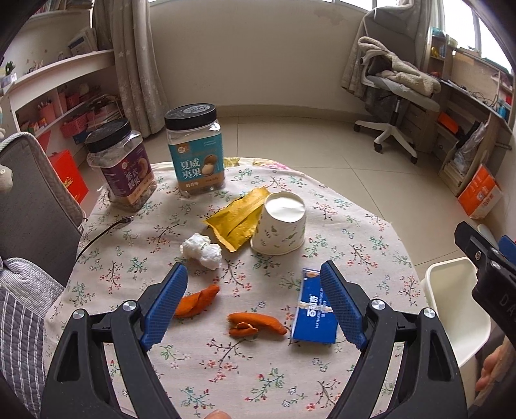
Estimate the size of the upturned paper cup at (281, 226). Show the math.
True span ≈ 9.5 cm
Edges: (271, 255), (294, 193)
Apparent span = √((294 - 271)² + (255 - 193)²) = 66 px
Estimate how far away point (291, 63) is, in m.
1.13
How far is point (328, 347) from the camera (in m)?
0.19
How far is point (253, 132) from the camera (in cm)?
119.7
